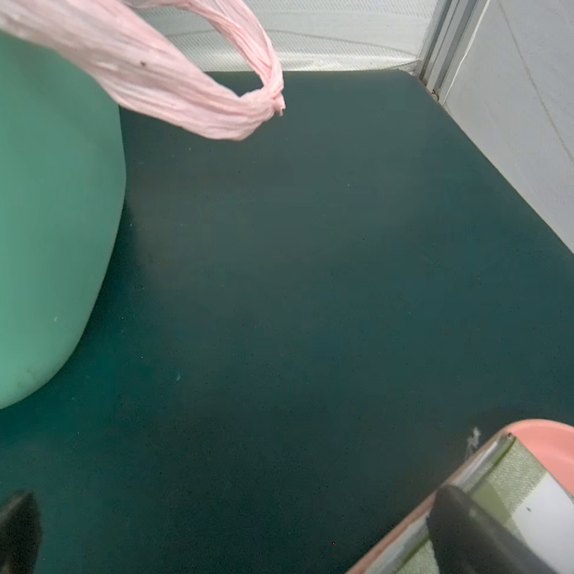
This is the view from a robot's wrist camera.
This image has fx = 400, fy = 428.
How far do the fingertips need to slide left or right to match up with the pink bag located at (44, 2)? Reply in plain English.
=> The TCP must translate sideways to align with the pink bag located at (44, 2), by 40 mm to the left.
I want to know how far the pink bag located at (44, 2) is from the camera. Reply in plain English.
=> The depth of the pink bag located at (44, 2) is 83 mm.
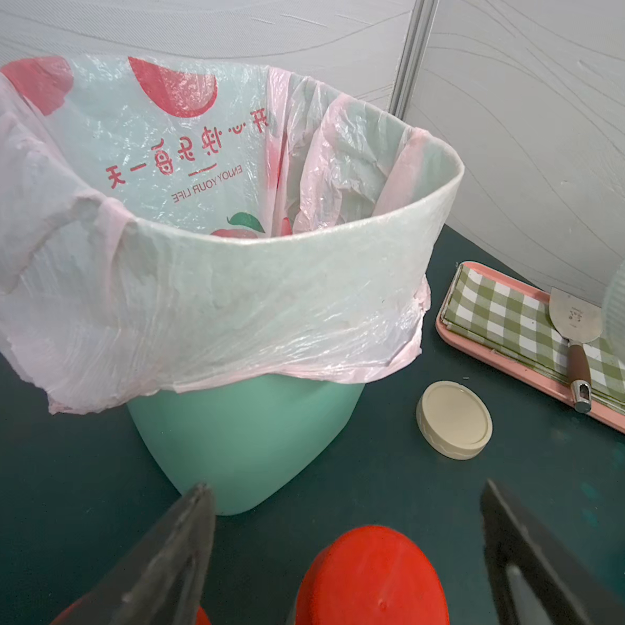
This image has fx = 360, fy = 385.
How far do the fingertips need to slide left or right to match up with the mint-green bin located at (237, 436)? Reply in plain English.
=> The TCP must translate sideways to align with the mint-green bin located at (237, 436), by 62 mm to the left.
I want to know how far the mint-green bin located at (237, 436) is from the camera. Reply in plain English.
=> The depth of the mint-green bin located at (237, 436) is 204 mm.
